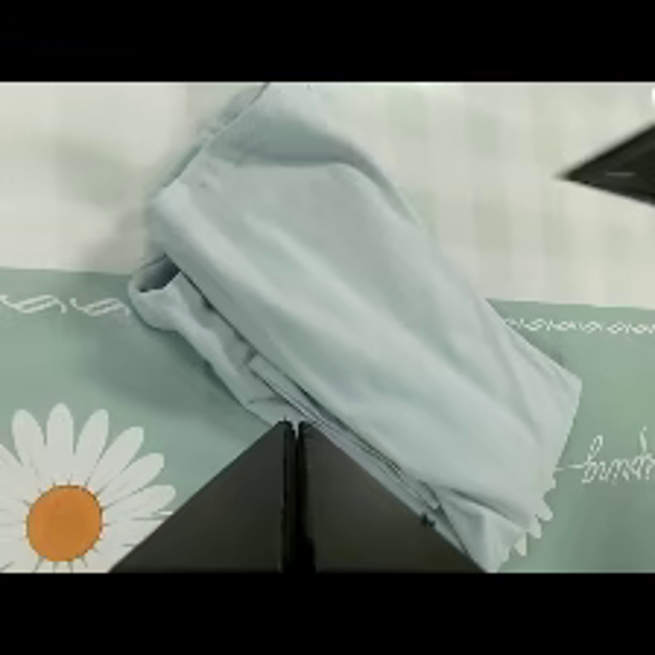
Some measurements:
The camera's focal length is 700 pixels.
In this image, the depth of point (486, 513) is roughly 51.0 cm.
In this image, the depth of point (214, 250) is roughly 42.5 cm.
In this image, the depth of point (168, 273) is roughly 40.7 cm.
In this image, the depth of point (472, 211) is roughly 54.8 cm.
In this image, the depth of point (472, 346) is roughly 52.7 cm.
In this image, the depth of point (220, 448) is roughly 40.9 cm.
